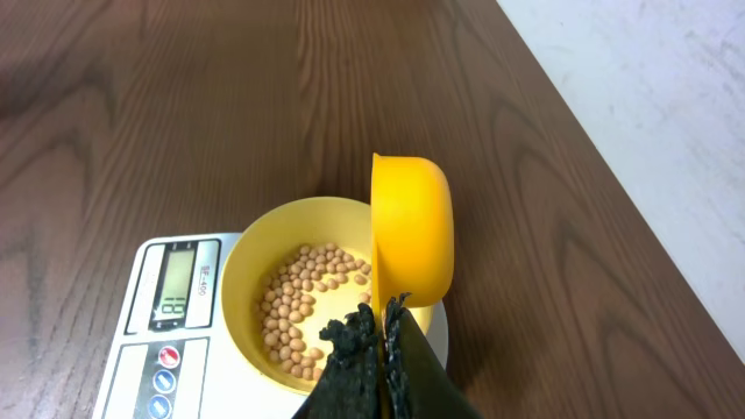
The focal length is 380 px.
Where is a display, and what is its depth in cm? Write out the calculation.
Pixel: (171, 303)
Endpoints: (168, 318), (184, 251)
Span in pixels = sqrt((184 - 168)^2 + (318 - 251)^2) = 69 px
Physical span ≈ 5.0 cm
Depth = focal length * physical span / span in pixels = 380 * 5.0 / 69 = 27.5 cm
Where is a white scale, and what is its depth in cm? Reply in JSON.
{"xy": [179, 376], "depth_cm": 23.1}
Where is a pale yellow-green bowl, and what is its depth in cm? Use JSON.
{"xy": [311, 221], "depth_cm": 25.6}
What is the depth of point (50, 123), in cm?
35.3
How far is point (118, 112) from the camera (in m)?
0.374
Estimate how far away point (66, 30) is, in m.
0.434
